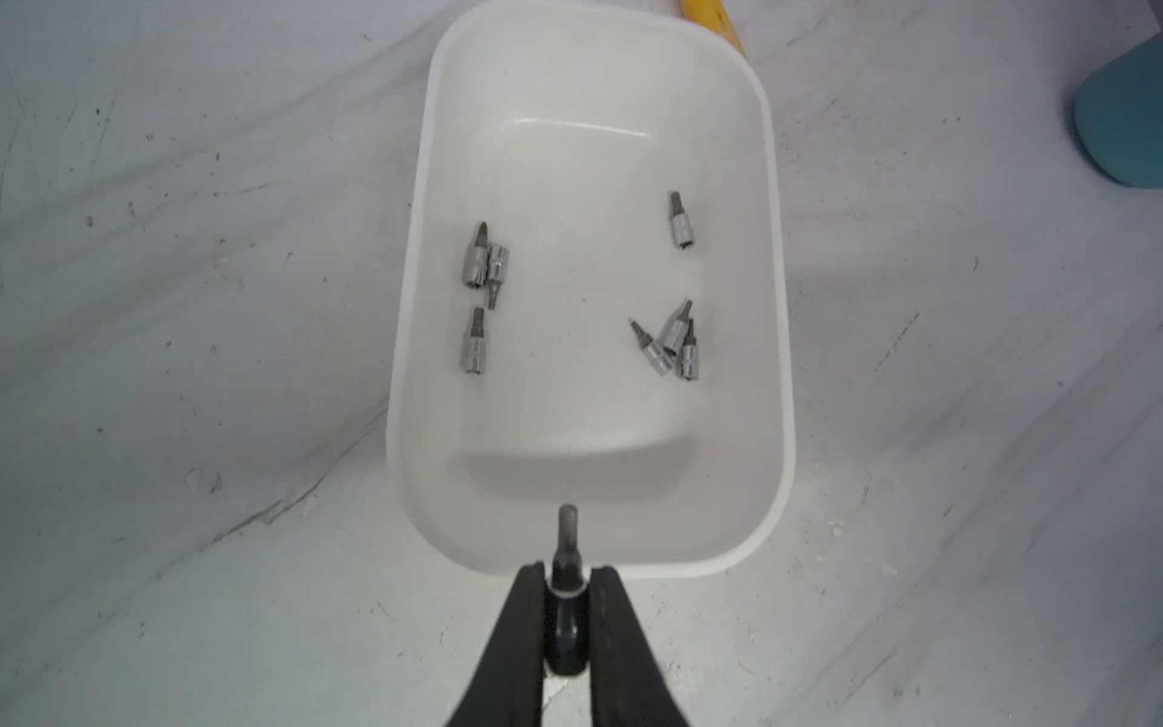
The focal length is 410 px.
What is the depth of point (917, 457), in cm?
25.1
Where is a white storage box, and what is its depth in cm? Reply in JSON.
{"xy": [591, 107], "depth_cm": 24.7}
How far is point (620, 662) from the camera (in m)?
0.066
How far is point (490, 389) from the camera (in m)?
0.223
